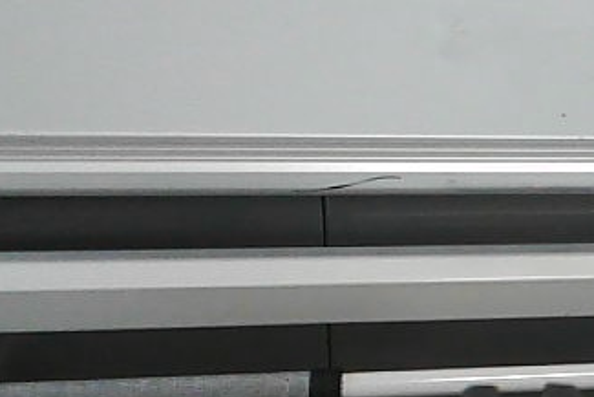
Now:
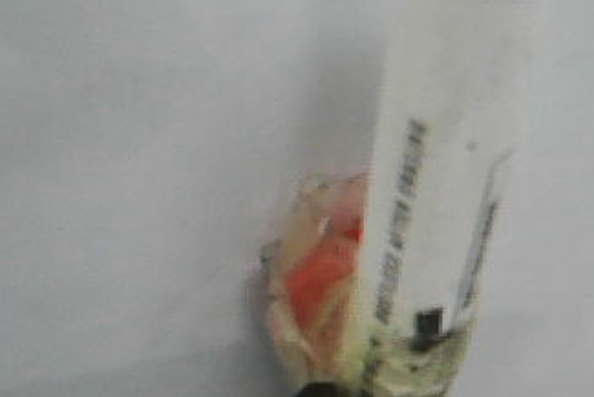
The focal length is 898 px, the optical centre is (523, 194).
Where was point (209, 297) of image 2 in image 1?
out of view
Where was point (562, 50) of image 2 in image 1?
out of view
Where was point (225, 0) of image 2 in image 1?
out of view
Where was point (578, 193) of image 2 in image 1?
out of view
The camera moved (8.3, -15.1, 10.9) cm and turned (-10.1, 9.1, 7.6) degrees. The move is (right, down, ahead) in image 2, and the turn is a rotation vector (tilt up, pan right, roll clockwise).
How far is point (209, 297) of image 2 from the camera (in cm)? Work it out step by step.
Match in image 1: out of view, so can't triangulate
Depth by eye ≈ 13.1 cm
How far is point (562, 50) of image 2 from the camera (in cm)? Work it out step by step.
Match in image 1: out of view, so can't triangulate
Depth by eye ≈ 12.2 cm
